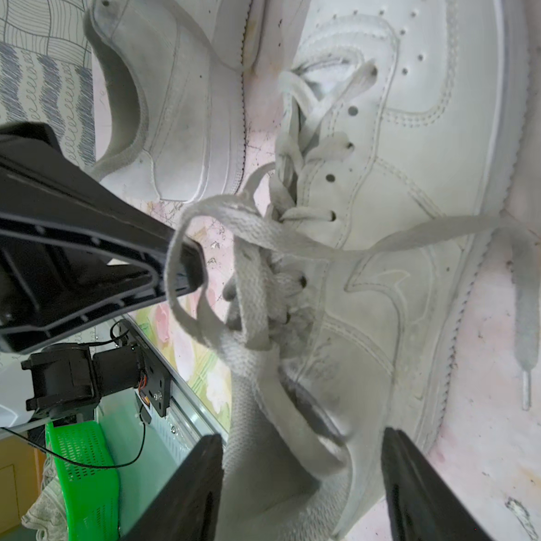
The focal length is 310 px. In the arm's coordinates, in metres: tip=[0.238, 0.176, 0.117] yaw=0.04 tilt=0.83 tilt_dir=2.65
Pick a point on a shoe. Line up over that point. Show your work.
Shoe: at (175, 153)
Going straight down, the gripper lands at: (337, 424)
Error right in the image ≈ -0.172 m
Error up in the image ≈ 0.122 m
Image right, in the arm's axes = (cos(yaw), sin(yaw)) = (cos(0.04), sin(0.04)) = (0.999, 0.040)
Image up, in the arm's axes = (-sin(yaw), cos(yaw)) = (-0.040, 0.999)
Move = error right * image right + error up * image up = -0.172 * (0.999, 0.040) + 0.122 * (-0.040, 0.999) = (-0.177, 0.115) m
Goal = tip + move = (0.238, 0.176) + (-0.177, 0.115) = (0.061, 0.291) m
Distance to move = sqrt((-0.177)^2 + 0.115^2) = 0.211 m
Lined up to begin with (within 0.02 m)? 0.211 >= 0.02, so no
